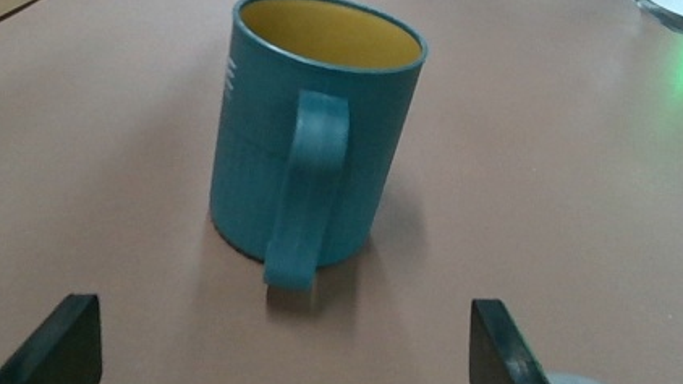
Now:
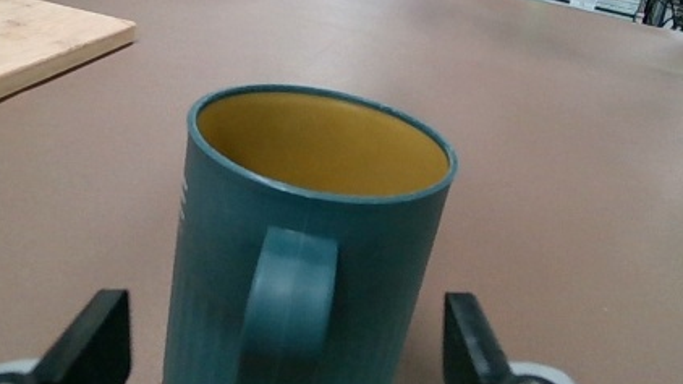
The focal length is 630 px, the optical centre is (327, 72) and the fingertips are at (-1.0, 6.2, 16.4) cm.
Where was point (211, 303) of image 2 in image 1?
[255, 146]
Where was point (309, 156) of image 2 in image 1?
[321, 44]
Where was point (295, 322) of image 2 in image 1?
[326, 149]
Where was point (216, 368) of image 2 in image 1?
[257, 191]
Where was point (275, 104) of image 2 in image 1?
[292, 7]
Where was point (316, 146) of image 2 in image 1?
[325, 37]
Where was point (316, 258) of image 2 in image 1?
[335, 109]
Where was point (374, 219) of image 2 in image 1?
[372, 85]
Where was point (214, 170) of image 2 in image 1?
[258, 51]
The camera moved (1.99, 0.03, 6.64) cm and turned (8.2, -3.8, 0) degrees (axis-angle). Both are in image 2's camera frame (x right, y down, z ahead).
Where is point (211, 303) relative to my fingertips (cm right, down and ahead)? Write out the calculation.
In image 1: (255, 146)
Lens distortion: small
Without the rotation = (255, 146) rotated by (-8.2, 3.8, 0) degrees = (296, 239)
Parallax in x = 296 - 211 = 85 px
Pixels from centre = 296 - 327 = -31 px
Depth = (focal length * move right - pixels from centre * move ahead) / parallax = (630 * 1.99 - (-31) * 6.64) / 85 = (1253.7 - (-205.84)) / 85 = 1459.54 / 85 = 17.2 cm
Right of the camera = (x - centre x) * depth / focal length = (211 - 327) * 17.2 / 630 = -3.2 cm
Down from the camera = (y - centre y) * depth / focal length = (303 - 72) * 17.2 / 630 = 6.3 cm
From the fingertips = (right, down, depth) - fingertips = (-3.2, 6.3, 17.2) - (-1.0, 6.2, 16.4) = (-2.2, 0.1, 0.8) cm
Between the fingers? maybe
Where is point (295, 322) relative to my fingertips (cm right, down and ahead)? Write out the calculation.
In image 1: (326, 149)
Lens distortion: small
Without the rotation = (326, 149) rotated by (-8.2, 3.8, 0) degrees = (368, 243)
Parallax in y = 243 - 322 = -79 px
Pixels from centre = 243 - 72 = 171 px
Depth = (focal length * move down - pixels from centre * move ahead) / parallax = (630 * 0.03 - 171 * 6.64) / (-79) = (18.9 - 1135.44) / (-79) = -1116.54 / (-79) = 14.1 cm
Right of the camera = (x - centre x) * depth / focal length = (295 - 327) * 14.1 / 630 = -0.7 cm
Down from the camera = (y - centre y) * depth / focal length = (322 - 72) * 14.1 / 630 = 5.6 cm
From the fingertips = (right, down, depth) - fingertips = (-0.7, 5.6, 14.1) - (-1.0, 6.2, 16.4) = (0.3, -0.6, -2.3) cm
Between the fingers? yes
